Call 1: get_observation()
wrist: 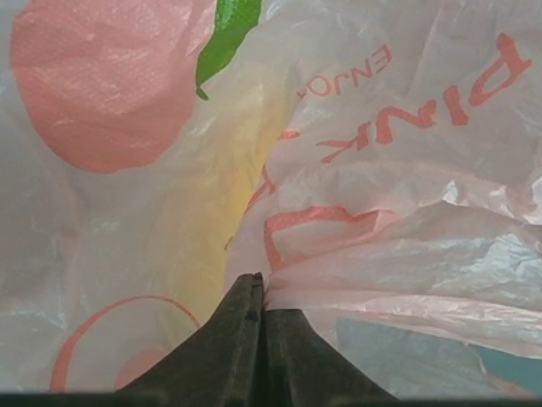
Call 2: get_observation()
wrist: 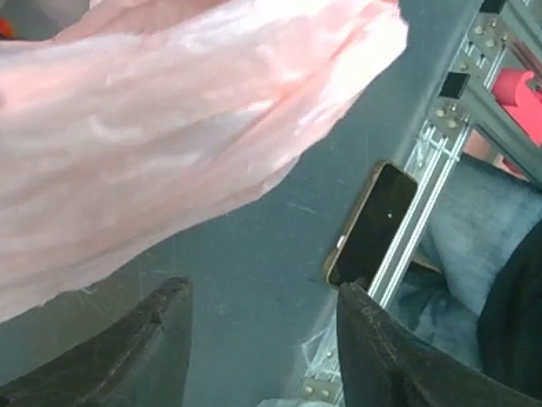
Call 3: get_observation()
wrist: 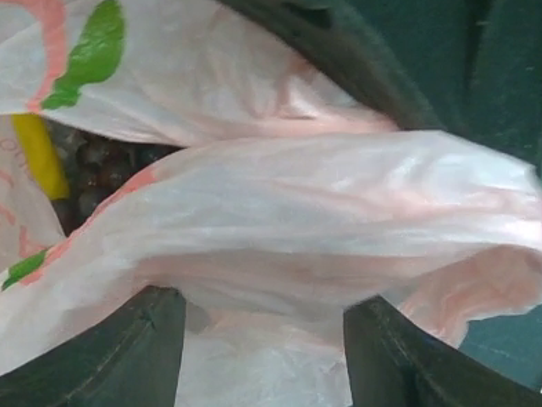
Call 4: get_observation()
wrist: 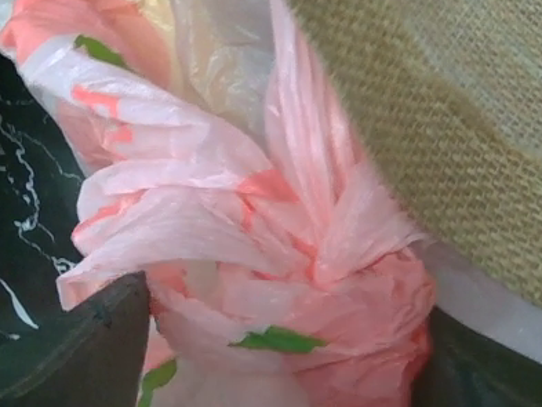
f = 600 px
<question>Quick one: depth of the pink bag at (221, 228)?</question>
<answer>About 12.9 cm from the camera.</answer>
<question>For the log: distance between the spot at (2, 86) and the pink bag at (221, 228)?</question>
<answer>Approximately 23.5 cm.</answer>
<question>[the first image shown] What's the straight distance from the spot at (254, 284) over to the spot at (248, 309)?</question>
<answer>I get 1.8 cm.</answer>
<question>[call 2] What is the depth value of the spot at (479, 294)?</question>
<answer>It's about 86.1 cm away.</answer>
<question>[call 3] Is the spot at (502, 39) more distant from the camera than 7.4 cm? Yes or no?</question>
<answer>yes</answer>
